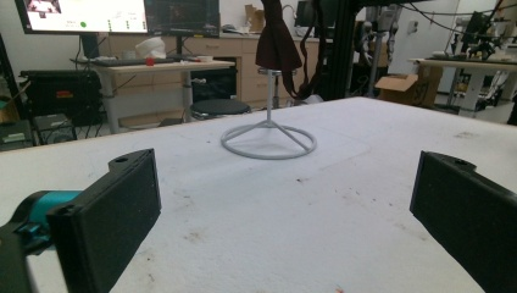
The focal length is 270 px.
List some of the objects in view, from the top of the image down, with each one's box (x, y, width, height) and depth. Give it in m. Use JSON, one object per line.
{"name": "computer monitor", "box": [15, 0, 133, 34], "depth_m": 1.245}
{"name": "computer monitor", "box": [144, 0, 75, 38], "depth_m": 1.738}
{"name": "white cap", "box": [135, 37, 31, 22], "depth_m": 1.680}
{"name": "wooden drawer cabinet", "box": [184, 38, 57, 19], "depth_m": 2.633}
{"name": "wooden drawer cabinet", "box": [243, 39, 15, 15], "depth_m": 2.876}
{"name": "white desk", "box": [410, 59, 107, 58], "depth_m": 1.696}
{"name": "white desk", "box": [94, 61, 141, 72], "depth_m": 1.264}
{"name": "cardboard box", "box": [376, 66, 67, 41], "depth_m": 2.255}
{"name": "black storage box", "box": [21, 71, 80, 55], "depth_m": 2.277}
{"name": "wooden drawer cabinet", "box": [239, 76, 29, 27], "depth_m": 3.088}
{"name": "cardboard box", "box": [0, 96, 20, 26], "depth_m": 1.816}
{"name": "white desk", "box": [0, 98, 517, 195], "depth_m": 0.222}
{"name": "black round stool", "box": [190, 99, 61, 21], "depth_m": 1.325}
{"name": "black storage box", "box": [34, 114, 43, 31], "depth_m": 1.327}
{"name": "black storage box", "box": [0, 120, 34, 31], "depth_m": 1.140}

